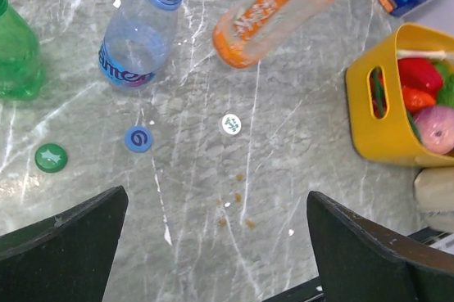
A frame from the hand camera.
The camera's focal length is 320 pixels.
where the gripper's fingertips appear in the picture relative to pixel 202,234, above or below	above
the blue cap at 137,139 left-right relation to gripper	left
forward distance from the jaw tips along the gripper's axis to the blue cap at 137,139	0.175 m
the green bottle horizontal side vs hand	left
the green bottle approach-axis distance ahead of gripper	0.140 m
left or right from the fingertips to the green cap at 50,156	left
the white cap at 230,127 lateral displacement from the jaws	0.006 m right
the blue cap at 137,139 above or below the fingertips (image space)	above
